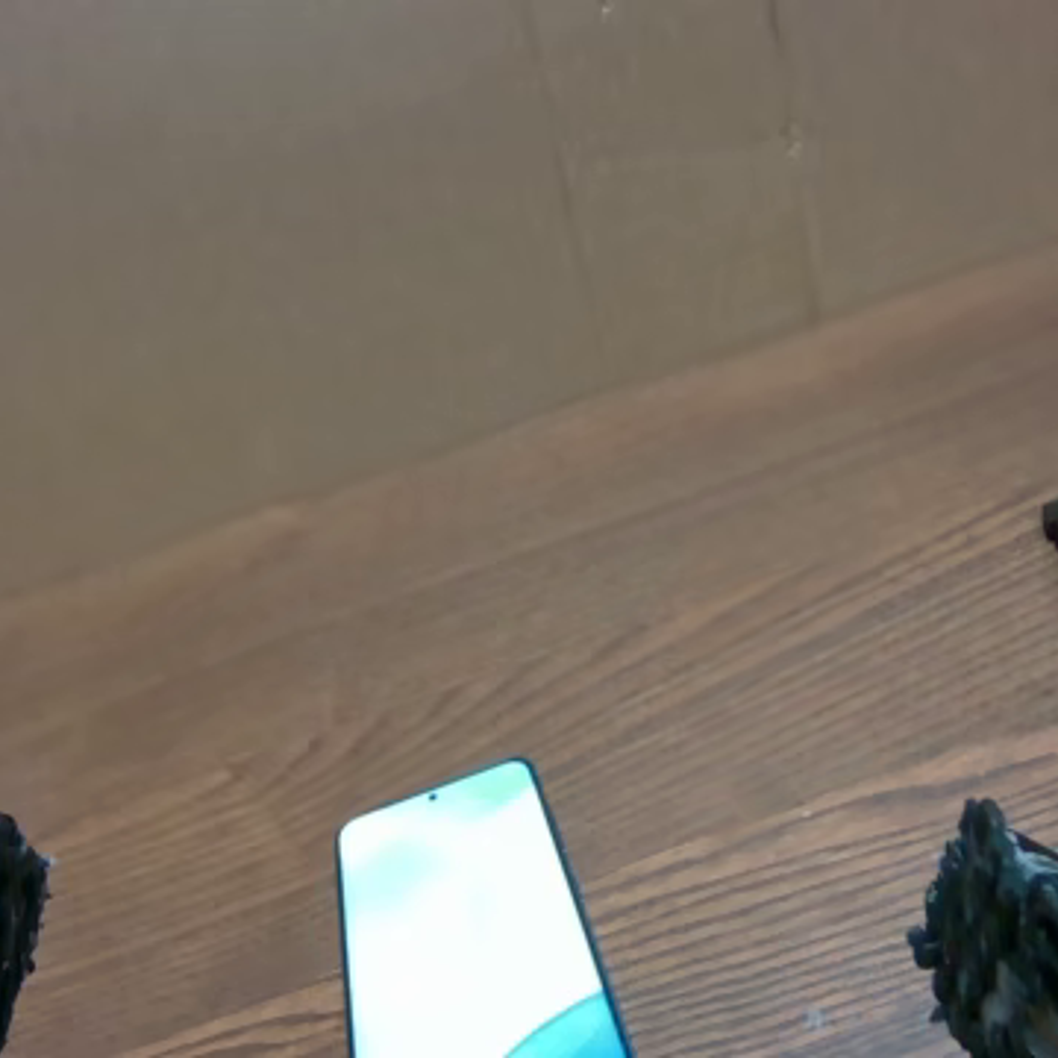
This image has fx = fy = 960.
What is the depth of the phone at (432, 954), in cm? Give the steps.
Actual size ≈ 7.4 cm
Opposite edges: (348, 982), (580, 905)
Size in the image = √((580 - 348)² + (982 - 905)²) = 244 px
Distance = focal length × actual size / size in the image = 960 × 7.4 / 244 = 29.1 cm
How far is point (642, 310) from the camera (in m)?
0.620
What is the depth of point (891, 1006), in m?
0.243
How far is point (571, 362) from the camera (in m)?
0.626
